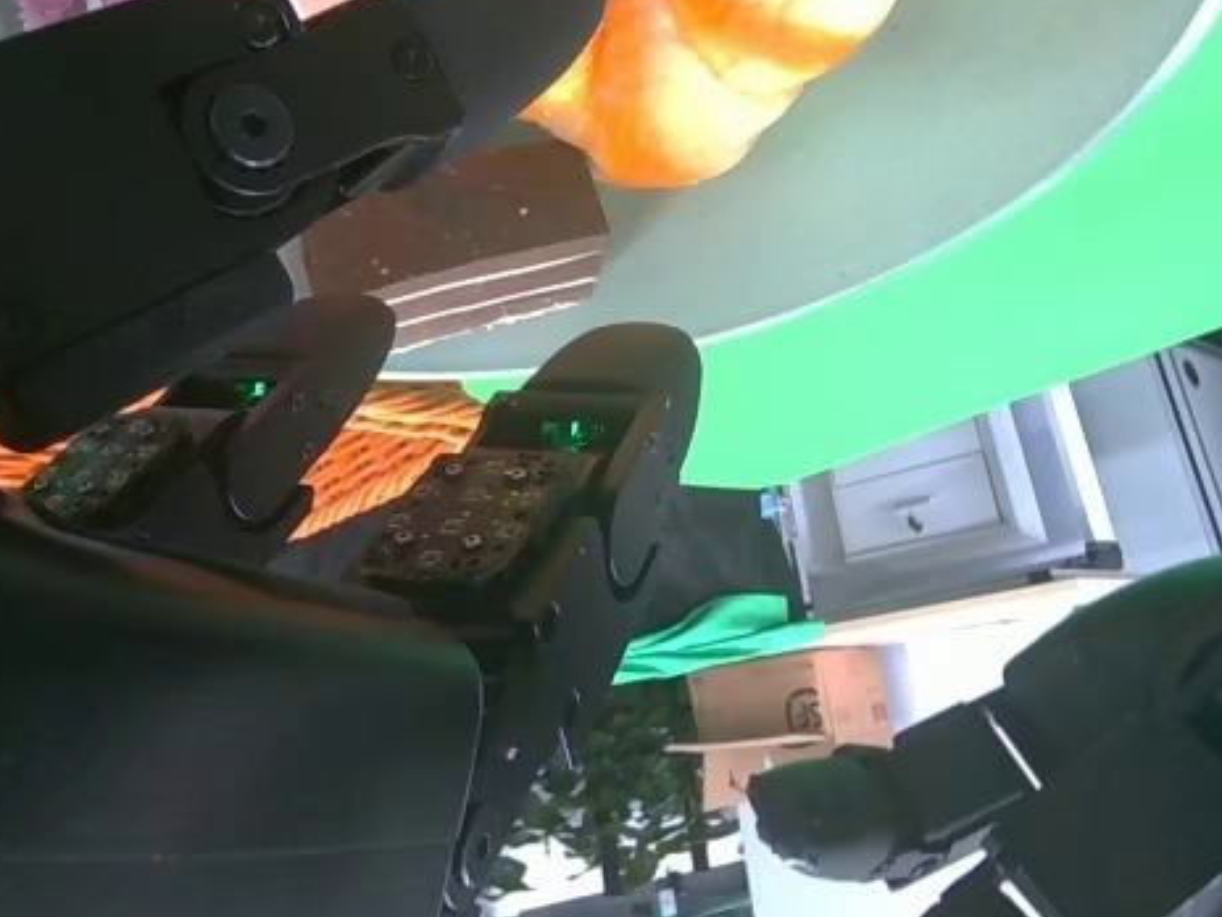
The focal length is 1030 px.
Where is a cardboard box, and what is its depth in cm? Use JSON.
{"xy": [788, 707], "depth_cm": 244.6}
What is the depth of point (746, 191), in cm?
24.8
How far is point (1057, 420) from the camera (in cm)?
208.8
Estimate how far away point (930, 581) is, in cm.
224.8
